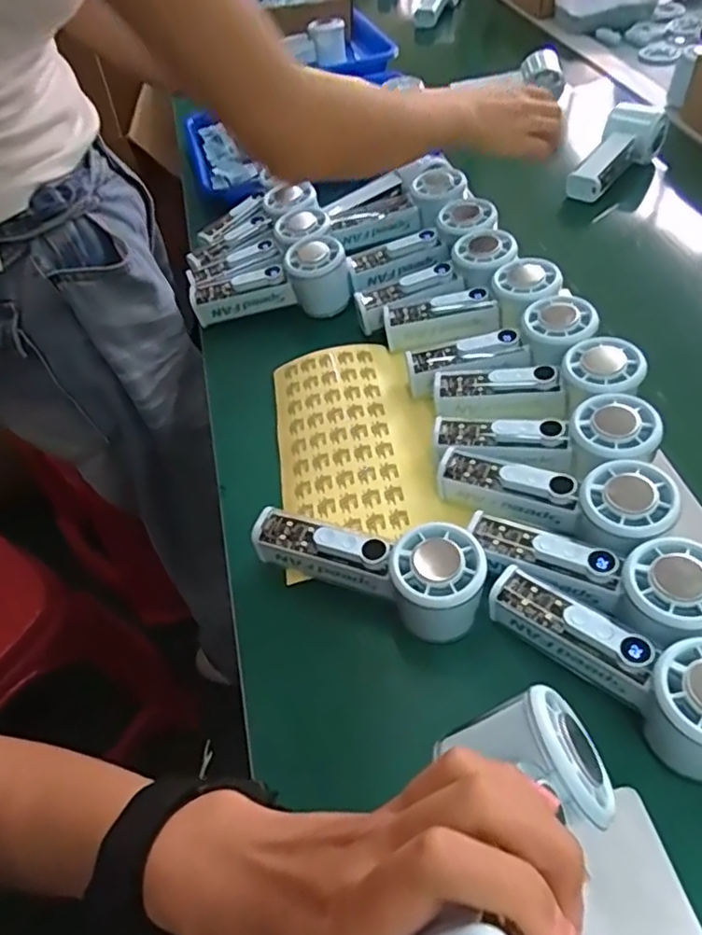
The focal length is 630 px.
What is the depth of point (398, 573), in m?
0.392
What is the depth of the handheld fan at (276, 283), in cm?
61.6
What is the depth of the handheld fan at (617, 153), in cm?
73.2
